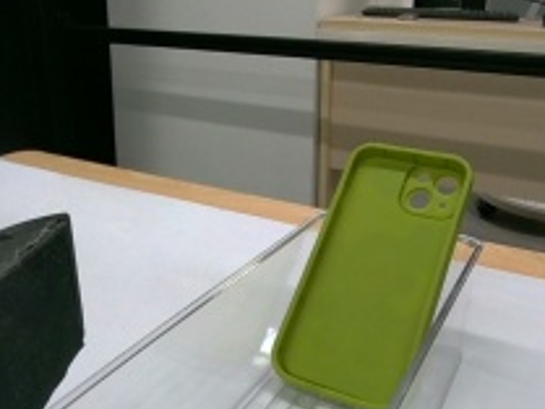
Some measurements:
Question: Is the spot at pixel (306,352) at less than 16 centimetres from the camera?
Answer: no

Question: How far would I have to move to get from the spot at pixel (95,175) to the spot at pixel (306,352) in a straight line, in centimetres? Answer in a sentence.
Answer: A string stretched from the spot at pixel (95,175) to the spot at pixel (306,352) would measure 48 centimetres.

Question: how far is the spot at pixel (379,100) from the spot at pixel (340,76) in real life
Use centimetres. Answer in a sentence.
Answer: The spot at pixel (340,76) and the spot at pixel (379,100) are 13 centimetres apart.

